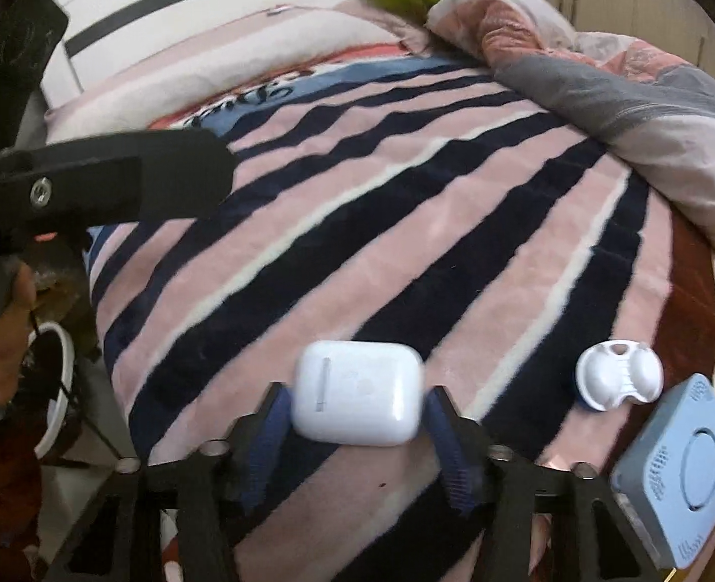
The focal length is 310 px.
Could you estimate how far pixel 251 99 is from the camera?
0.320 metres

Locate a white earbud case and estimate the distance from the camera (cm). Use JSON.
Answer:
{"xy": [359, 397], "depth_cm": 10.9}

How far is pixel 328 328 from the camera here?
0.466 feet

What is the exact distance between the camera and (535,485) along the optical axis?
5.8 cm

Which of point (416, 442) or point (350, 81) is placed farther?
point (350, 81)

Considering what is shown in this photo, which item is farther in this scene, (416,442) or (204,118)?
(204,118)

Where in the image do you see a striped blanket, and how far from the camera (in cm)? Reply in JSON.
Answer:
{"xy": [405, 211], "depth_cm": 18.3}

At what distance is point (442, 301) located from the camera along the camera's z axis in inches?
5.71

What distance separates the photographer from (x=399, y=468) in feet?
0.344

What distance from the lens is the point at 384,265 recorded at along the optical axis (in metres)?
0.160

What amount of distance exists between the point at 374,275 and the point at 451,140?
0.160 metres

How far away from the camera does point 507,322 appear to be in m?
0.134

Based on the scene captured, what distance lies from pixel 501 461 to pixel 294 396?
8.0 centimetres

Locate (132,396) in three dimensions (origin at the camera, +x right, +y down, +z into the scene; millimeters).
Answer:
(-130, 58, 135)

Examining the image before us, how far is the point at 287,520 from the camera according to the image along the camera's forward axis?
3.77 inches

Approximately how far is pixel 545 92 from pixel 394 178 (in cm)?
32.3

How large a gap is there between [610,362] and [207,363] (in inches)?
7.63

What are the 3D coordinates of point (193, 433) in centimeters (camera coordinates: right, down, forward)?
(-7.7, 6.5, 11.9)

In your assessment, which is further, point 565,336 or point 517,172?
point 517,172
